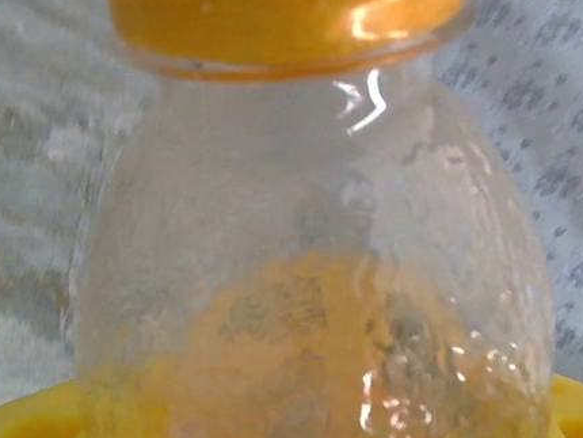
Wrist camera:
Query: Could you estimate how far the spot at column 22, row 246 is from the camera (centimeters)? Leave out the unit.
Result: 37.9
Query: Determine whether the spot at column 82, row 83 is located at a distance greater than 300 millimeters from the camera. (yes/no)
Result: yes
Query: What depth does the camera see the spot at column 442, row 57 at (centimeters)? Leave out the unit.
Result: 69.2
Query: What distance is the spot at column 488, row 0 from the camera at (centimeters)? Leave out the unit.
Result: 65.3
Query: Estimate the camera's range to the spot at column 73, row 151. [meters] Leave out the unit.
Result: 0.438
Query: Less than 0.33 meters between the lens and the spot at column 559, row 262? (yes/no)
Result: no
